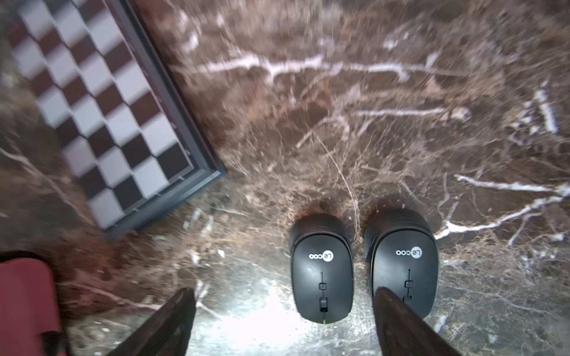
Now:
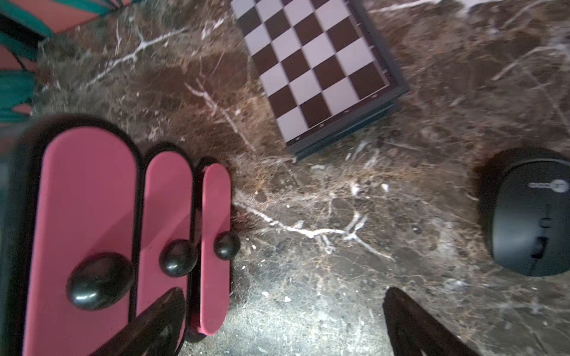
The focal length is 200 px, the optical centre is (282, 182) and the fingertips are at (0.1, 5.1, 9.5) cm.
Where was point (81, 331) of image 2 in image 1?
out of view
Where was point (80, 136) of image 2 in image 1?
out of view
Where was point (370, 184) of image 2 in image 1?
[208, 251]
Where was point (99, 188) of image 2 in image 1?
out of view
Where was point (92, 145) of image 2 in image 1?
out of view
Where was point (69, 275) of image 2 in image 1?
out of view
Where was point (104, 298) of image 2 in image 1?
out of view
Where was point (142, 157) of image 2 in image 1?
out of view
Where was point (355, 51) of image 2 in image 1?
[159, 129]
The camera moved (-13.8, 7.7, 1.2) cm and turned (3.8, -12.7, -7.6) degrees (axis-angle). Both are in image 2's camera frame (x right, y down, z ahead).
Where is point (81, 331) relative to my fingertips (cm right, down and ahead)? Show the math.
Same point in image 1: out of view, so can't triangulate
Depth by eye ≈ 11.9 cm
Right of the camera ≈ -12.0 cm
Down from the camera ≈ 8.3 cm
Offset = (right, down, depth) - fingertips = (-12.0, 8.3, 11.9) - (0.1, 5.1, 9.5) = (-12.1, 3.2, 2.4) cm
Between the fingers? no
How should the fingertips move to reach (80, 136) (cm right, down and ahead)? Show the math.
Same point in image 1: out of view, so can't triangulate
Depth by eye ≈ 12.4 cm
Right of the camera ≈ -12.5 cm
Down from the camera ≈ -2.7 cm
Offset = (right, down, depth) - fingertips = (-12.5, -2.7, 12.4) - (0.1, 5.1, 9.5) = (-12.6, -7.8, 2.9) cm
Between the fingers? no
